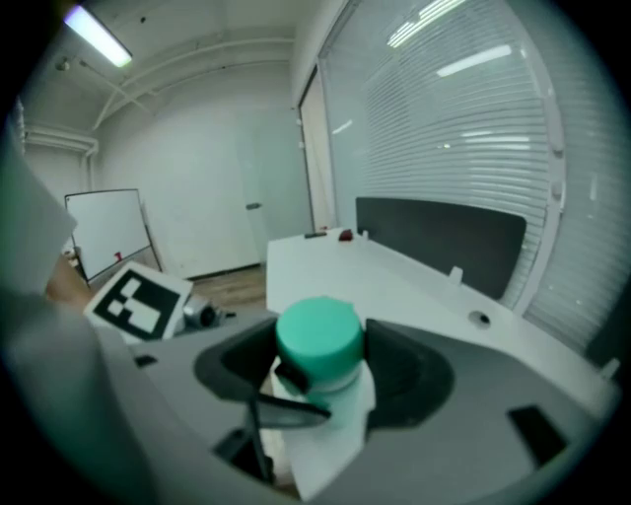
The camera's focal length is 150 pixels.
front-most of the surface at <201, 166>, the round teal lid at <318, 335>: the round teal lid at <318, 335>
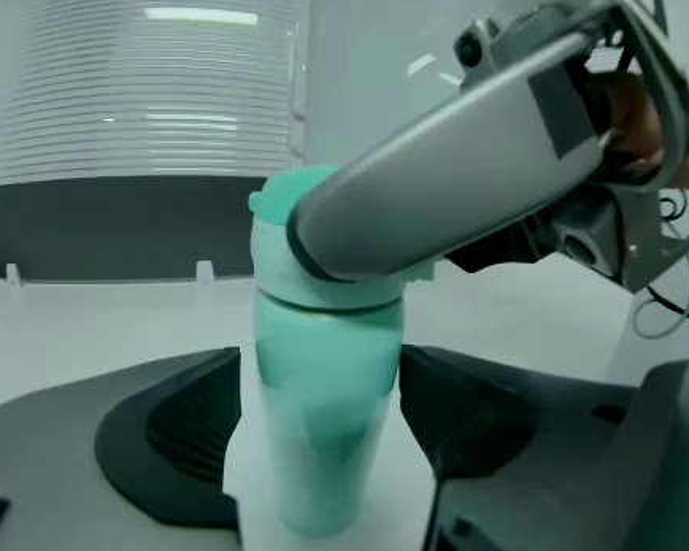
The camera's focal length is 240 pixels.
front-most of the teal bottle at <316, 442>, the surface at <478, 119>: the surface at <478, 119>
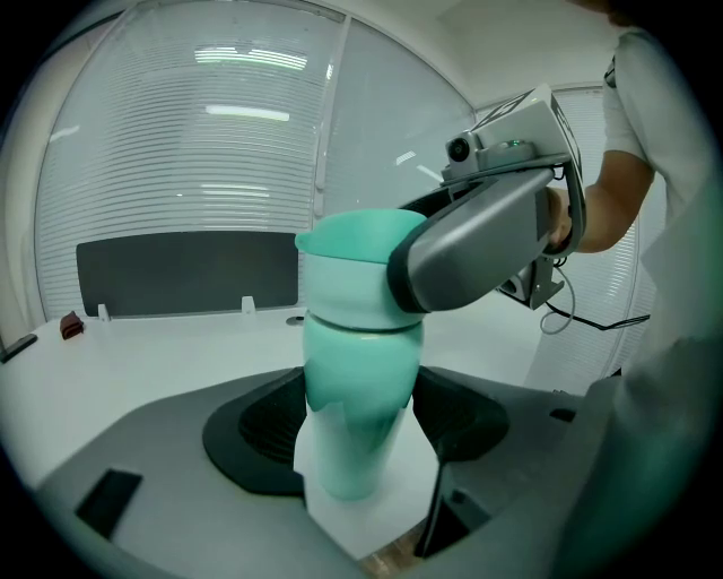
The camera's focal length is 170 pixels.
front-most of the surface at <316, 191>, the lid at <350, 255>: the lid at <350, 255>
